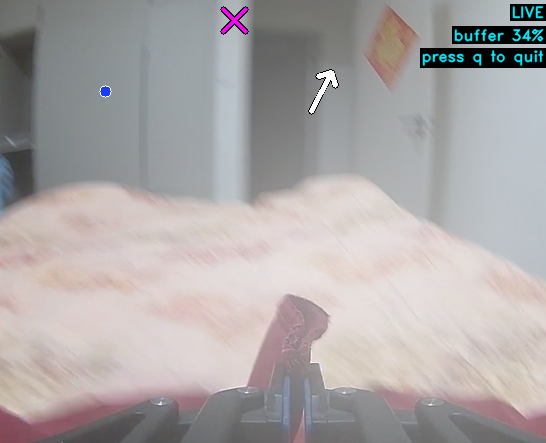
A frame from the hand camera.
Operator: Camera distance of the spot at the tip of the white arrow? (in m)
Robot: 3.86
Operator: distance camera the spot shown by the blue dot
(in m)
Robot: 2.47
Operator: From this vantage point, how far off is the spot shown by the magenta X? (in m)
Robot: 2.53
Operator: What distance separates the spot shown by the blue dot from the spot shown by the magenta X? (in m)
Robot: 1.00
